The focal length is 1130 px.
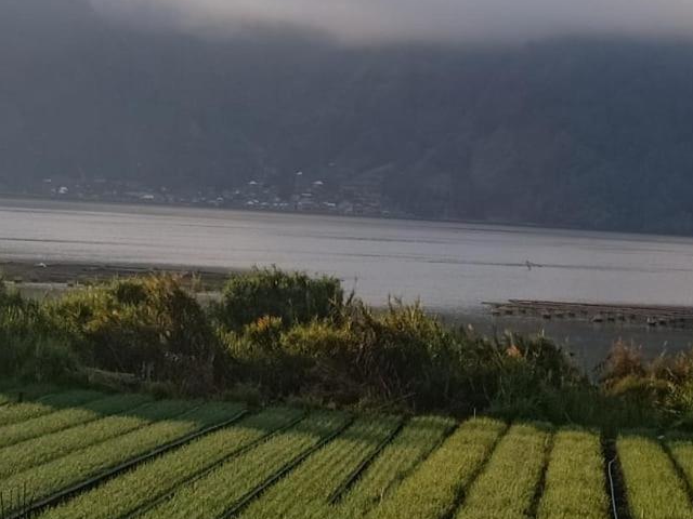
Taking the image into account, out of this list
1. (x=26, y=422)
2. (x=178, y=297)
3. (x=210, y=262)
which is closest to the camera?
(x=26, y=422)

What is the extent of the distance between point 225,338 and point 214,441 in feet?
18.8

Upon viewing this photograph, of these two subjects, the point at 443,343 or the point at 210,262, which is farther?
the point at 210,262

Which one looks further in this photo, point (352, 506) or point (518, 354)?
point (518, 354)

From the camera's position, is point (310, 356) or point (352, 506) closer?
point (352, 506)

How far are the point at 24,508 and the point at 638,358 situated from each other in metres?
11.1

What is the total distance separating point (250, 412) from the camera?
1351 centimetres

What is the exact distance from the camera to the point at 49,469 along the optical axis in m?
9.48

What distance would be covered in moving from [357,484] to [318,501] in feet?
2.55

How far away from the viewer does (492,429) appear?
13.0 metres

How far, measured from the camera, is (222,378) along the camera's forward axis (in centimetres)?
1567

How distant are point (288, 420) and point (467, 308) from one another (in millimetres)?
35108

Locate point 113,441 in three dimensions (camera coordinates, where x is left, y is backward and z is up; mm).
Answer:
(2216, -10947, -1743)

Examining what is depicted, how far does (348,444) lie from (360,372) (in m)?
3.91

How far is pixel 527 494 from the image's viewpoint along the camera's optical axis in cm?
931

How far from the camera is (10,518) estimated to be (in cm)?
792

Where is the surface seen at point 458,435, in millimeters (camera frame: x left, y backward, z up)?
(-1238, -12406, -1947)

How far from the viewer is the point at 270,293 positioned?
20.2 m

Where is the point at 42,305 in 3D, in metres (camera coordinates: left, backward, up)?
(4.79, -18.30, -0.73)

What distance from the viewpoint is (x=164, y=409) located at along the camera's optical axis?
43.7ft

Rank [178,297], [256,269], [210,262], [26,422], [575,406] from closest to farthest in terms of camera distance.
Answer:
[26,422] < [575,406] < [178,297] < [256,269] < [210,262]

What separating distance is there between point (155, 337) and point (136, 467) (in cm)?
652

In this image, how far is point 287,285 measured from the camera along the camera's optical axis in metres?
20.5
